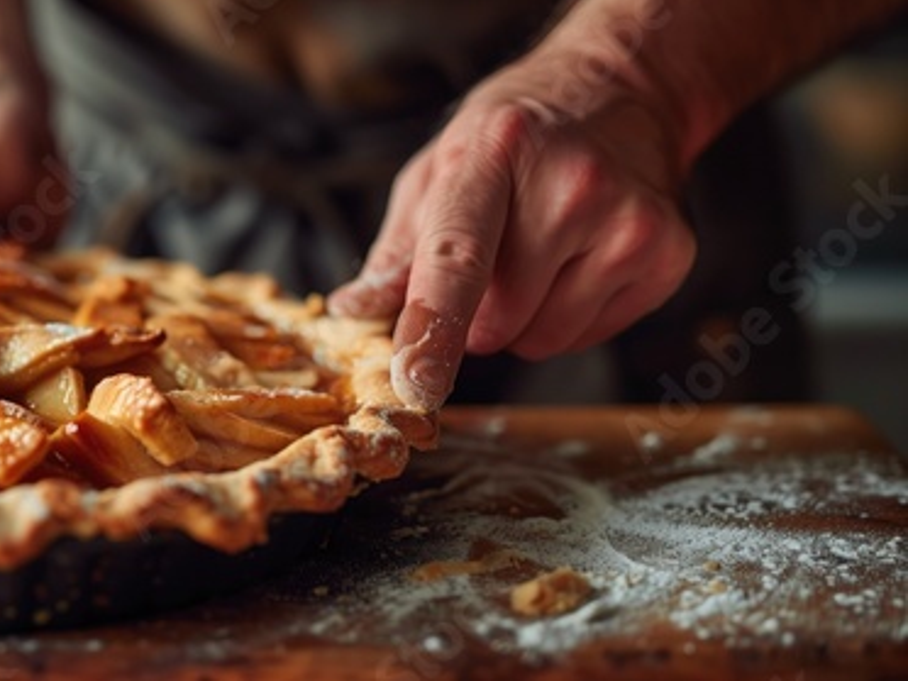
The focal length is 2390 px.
Question: Estimate the physical length of the crumb on table at pixel (550,594) from the picture. Report lengths in mm.
Answer: 23 mm

